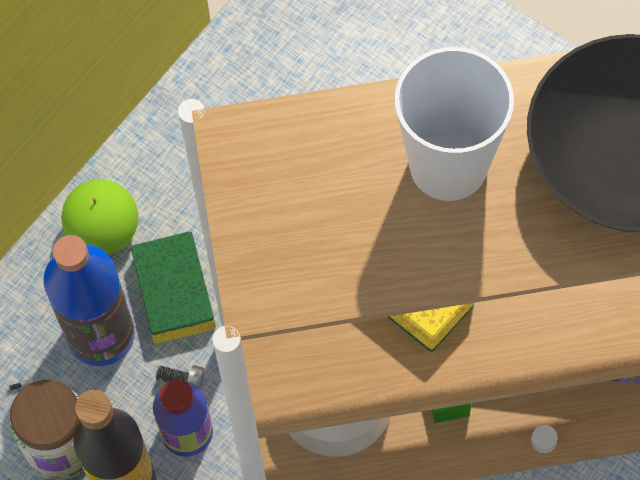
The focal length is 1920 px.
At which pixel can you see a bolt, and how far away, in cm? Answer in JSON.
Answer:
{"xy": [190, 377], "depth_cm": 184.1}

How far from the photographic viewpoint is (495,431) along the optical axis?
6.019 feet

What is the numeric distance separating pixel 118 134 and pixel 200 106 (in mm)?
540

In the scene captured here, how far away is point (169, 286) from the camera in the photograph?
1878 mm

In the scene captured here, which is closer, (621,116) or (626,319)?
(621,116)

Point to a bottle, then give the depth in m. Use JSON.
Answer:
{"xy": [182, 418], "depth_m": 1.760}

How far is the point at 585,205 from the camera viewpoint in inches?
54.93

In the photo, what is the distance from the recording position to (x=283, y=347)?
1.624 m

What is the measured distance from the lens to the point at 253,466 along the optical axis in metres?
1.638

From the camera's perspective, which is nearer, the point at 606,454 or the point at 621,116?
the point at 621,116

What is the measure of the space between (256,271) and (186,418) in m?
0.397

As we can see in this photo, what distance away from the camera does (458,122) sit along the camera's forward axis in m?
1.422

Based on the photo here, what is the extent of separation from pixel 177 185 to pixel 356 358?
1.347 feet

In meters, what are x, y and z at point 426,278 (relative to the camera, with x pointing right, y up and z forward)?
(0.077, -0.028, 1.393)

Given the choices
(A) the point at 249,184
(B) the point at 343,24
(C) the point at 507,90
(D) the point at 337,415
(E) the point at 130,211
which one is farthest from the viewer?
(B) the point at 343,24

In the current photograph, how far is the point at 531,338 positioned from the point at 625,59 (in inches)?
11.55

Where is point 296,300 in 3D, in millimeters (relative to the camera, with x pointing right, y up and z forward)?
(-17, -44, 1389)

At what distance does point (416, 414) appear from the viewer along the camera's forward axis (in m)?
1.843

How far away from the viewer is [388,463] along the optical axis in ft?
5.986
